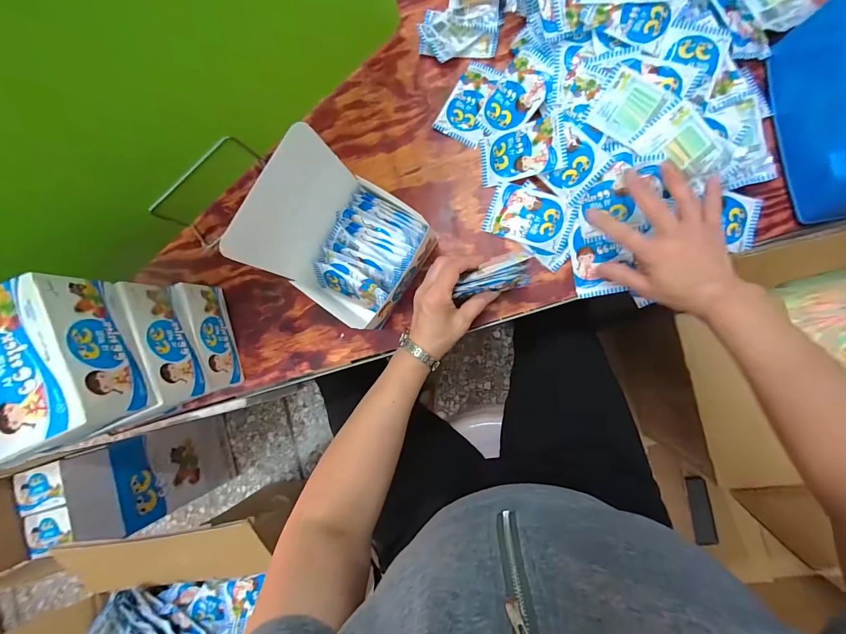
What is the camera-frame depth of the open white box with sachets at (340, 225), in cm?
39.7
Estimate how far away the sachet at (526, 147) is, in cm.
44.9
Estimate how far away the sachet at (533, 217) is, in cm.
45.4
